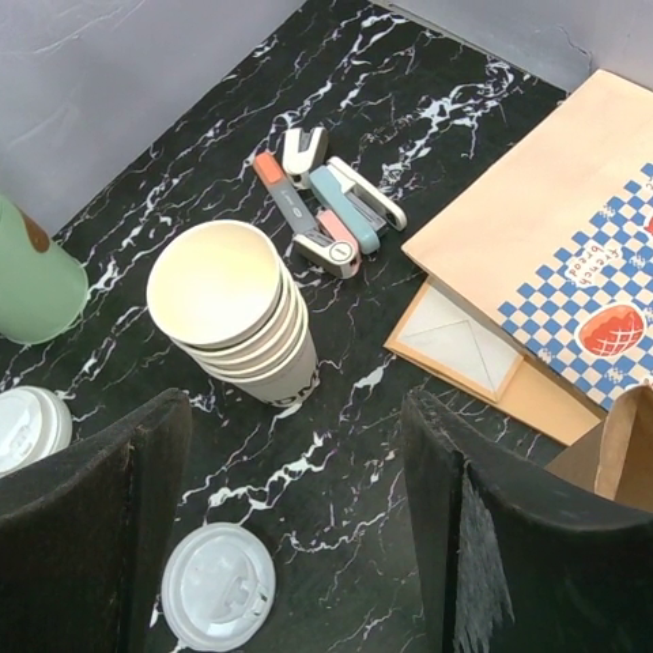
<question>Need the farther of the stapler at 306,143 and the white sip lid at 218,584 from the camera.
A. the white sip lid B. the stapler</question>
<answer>B. the stapler</answer>
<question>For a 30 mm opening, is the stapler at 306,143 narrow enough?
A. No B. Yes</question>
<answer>A. No</answer>
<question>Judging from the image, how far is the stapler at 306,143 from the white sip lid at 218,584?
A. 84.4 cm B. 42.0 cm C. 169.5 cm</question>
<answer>B. 42.0 cm</answer>
